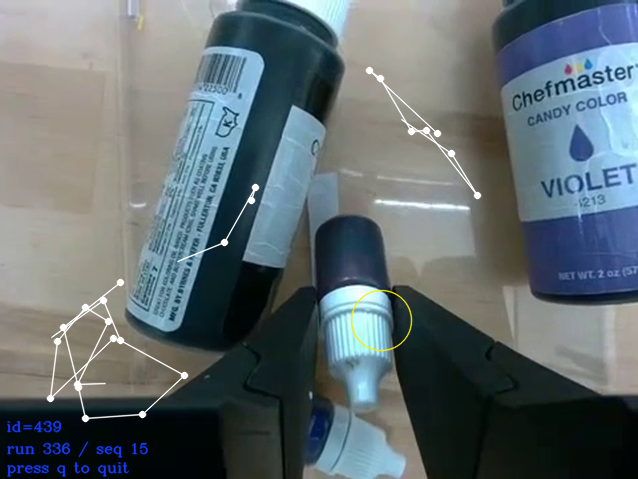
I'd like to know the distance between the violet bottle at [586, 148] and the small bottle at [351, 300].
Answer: 67 mm
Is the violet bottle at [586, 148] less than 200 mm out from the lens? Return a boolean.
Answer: true
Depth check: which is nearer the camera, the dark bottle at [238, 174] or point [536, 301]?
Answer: the dark bottle at [238, 174]
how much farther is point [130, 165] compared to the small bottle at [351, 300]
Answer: 37 mm
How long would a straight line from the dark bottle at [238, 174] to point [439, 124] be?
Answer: 73 mm
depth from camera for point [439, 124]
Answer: 134 mm
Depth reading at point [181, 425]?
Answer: 33 mm
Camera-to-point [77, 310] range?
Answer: 132 mm
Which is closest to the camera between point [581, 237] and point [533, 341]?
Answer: point [581, 237]
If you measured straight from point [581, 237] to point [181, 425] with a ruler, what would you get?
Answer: 104 mm
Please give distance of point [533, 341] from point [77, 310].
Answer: 142 mm
